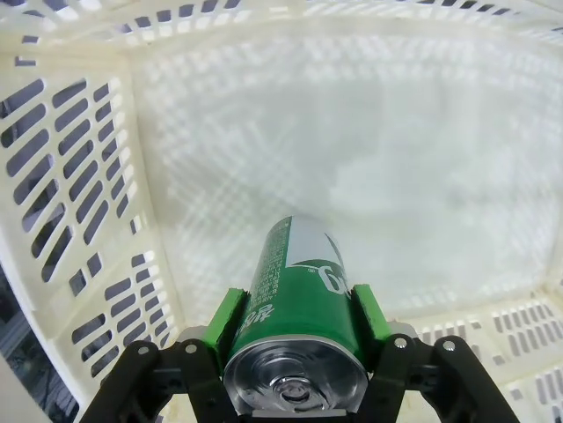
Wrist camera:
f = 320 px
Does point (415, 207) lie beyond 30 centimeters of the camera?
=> no
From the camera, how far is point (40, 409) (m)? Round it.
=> around 0.08 meters
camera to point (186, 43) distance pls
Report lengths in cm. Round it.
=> around 17 centimeters
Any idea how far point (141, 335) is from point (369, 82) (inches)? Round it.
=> around 9 inches
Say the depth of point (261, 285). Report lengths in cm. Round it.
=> around 14 centimeters
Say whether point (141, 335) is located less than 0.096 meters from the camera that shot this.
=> no
